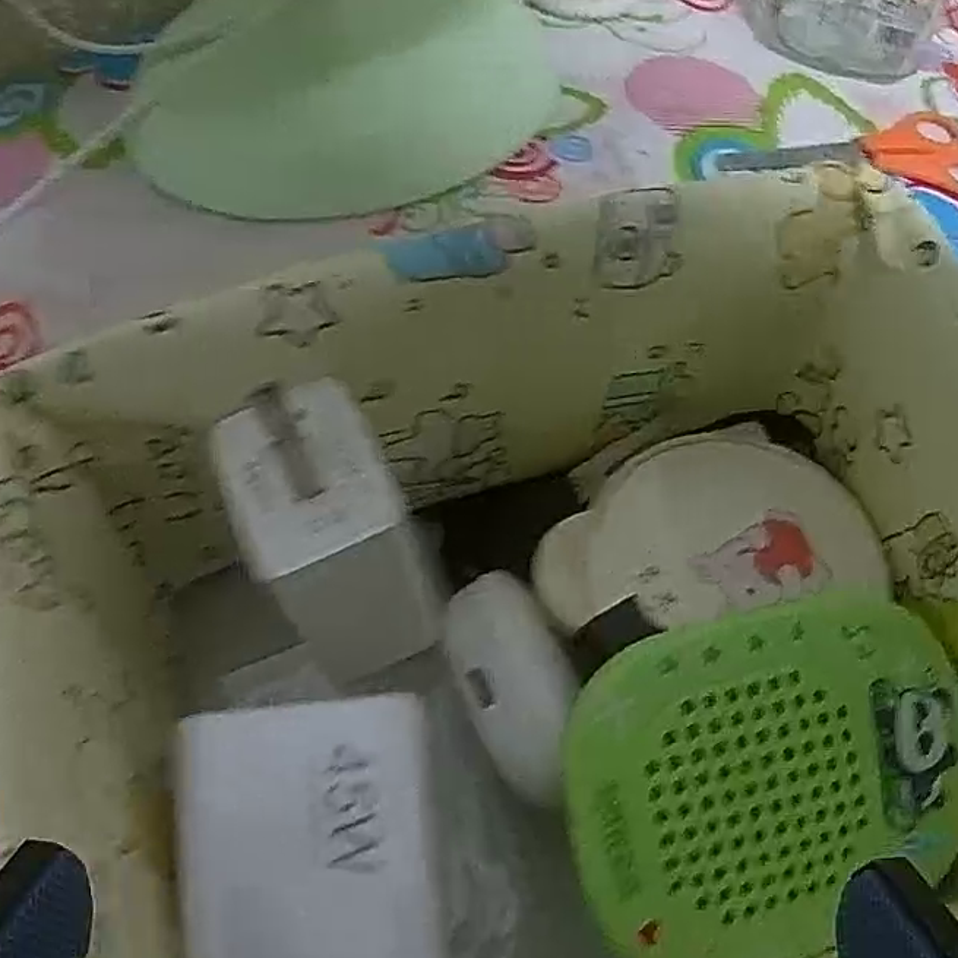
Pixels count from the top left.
Prompt: From this photo, how wide is the white charger at column 315, row 500? Answer in a sentence.
Response: The physical width of the white charger at column 315, row 500 comes out to 0.029 m.

Prompt: camera to the pale green cartoon-print fabric box at column 493, row 354 distance pls
Answer in a sentence.
Response: The range from the camera to the pale green cartoon-print fabric box at column 493, row 354 is 0.176 m.

Prompt: Please tell me the depth of the white charger at column 315, row 500 as seen from the camera. Answer in a sentence.
Response: The white charger at column 315, row 500 has a depth from the camera of 0.151 m.

Prompt: The white charger at column 315, row 500 — how long is it? Answer in a sentence.
Response: From one end to the other, the white charger at column 315, row 500 is roughly 0.059 m.

